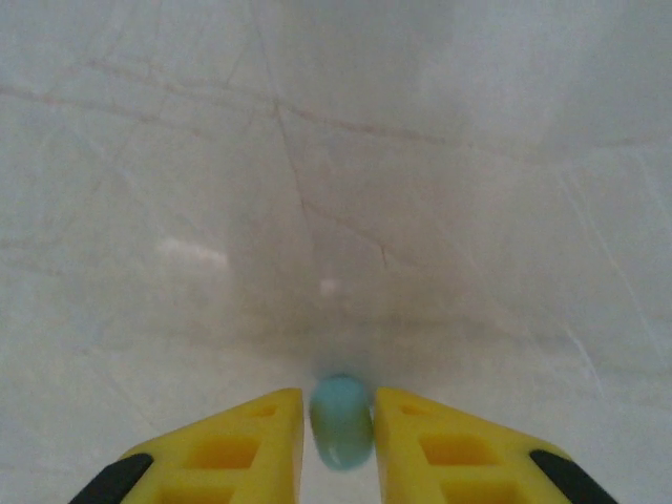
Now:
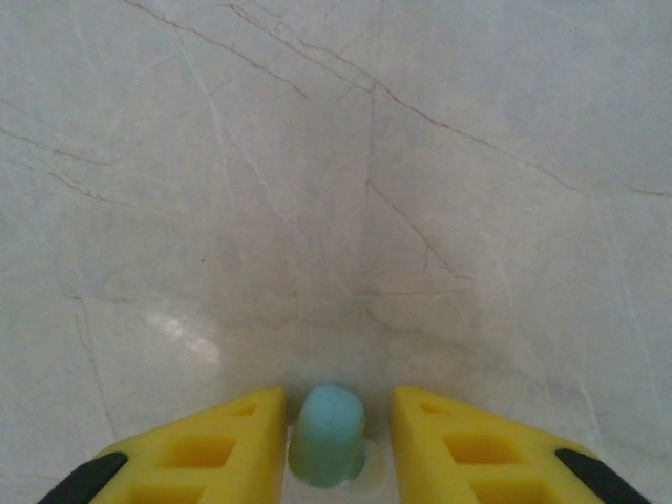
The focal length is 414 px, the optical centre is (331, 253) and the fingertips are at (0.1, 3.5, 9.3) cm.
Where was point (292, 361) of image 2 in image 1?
[288, 363]
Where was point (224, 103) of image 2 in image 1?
[131, 164]
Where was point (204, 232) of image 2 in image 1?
[166, 281]
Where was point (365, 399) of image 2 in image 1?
[366, 381]
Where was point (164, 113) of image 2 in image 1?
[80, 187]
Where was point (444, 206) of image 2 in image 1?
[388, 206]
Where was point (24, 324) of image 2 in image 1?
[53, 377]
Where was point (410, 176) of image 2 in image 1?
[343, 187]
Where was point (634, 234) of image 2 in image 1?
[605, 188]
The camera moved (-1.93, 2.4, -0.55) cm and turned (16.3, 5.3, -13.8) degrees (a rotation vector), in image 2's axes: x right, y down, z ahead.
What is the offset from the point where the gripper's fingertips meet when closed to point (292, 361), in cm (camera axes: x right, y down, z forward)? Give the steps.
Match in image 1: (288, 363)
Lens distortion: small
With the camera's turn undone = (288, 363) rotated by (-16.3, -5.3, 13.8) degrees = (197, 484)
Parallax in y = 484 - 361 = 123 px
Pixels from centre = 484 - 253 = 231 px
Depth = (focal length * move down - pixels from centre * move ahead) / parallax = (414 * 2.4 - 231 * (-0.55)) / 123 = (993.6 - (-127.05)) / 123 = 1120.65 / 123 = 9.1 cm
Right of the camera = (x - centre x) * depth / focal length = (292 - 331) * 9.1 / 414 = -0.9 cm
Down from the camera = (y - centre y) * depth / focal length = (361 - 253) * 9.1 / 414 = 2.4 cm
Offset = (right, down, depth) - fingertips = (-0.9, 2.4, 9.1) - (0.1, 3.5, 9.3) = (-1.0, -1.1, -0.2) cm
If I closed now, would that point be between the fingertips? maybe
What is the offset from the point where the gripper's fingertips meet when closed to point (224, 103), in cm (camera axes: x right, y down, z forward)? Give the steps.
Match in image 1: (131, 164)
Lens distortion: small
With the camera's turn undone = (131, 164) rotated by (-16.3, -5.3, 13.8) degrees = (104, 231)
Parallax in y = 231 - 103 = 128 px
Pixels from centre = 231 - 253 = -22 px
Depth = (focal length * move down - pixels from centre * move ahead) / parallax = (414 * 2.4 - (-22) * (-0.55)) / 128 = (993.6 - 12.1) / 128 = 981.5 / 128 = 7.7 cm
Right of the camera = (x - centre x) * depth / focal length = (224 - 331) * 7.7 / 414 = -2.0 cm
Down from the camera = (y - centre y) * depth / focal length = (103 - 253) * 7.7 / 414 = -2.8 cm
Offset = (right, down, depth) - fingertips = (-2.0, -2.8, 7.7) - (0.1, 3.5, 9.3) = (-2.1, -6.3, -1.6) cm
If I closed now, would that point be between the fingertips? no
